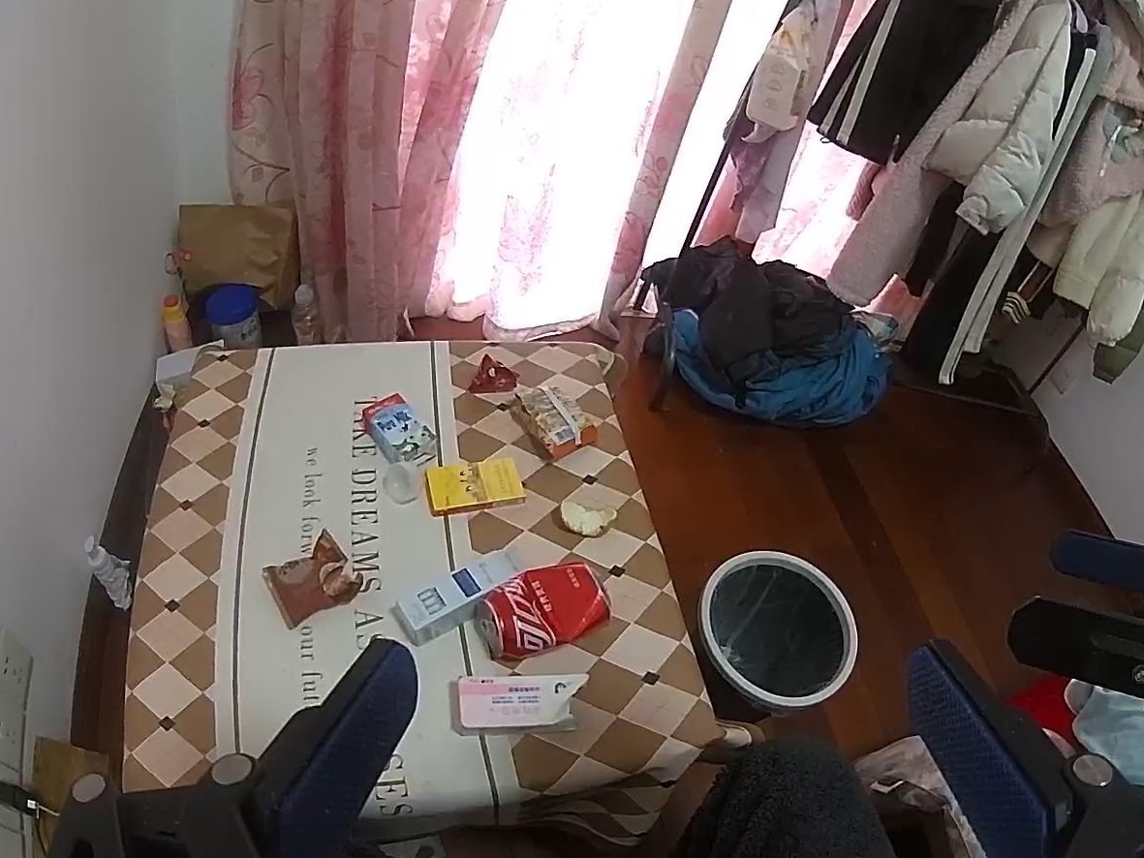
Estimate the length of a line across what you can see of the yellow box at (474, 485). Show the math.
True size ≈ 10.6 cm
Edge pixels: (426, 493), (522, 478)
Size in the image = √((522 − 426)² + (493 − 478)²) = 97 px
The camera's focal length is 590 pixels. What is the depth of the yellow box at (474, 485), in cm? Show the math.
Depth = focal length × true size / size in the image = 590 × 10.6 / 97 = 64.5 cm
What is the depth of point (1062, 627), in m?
0.117
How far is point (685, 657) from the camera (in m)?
0.566
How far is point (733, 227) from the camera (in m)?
1.448
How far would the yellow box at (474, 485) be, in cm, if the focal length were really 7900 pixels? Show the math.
Depth = focal length × true size / size in the image = 7900 × 10.6 / 97 = 863.3 cm
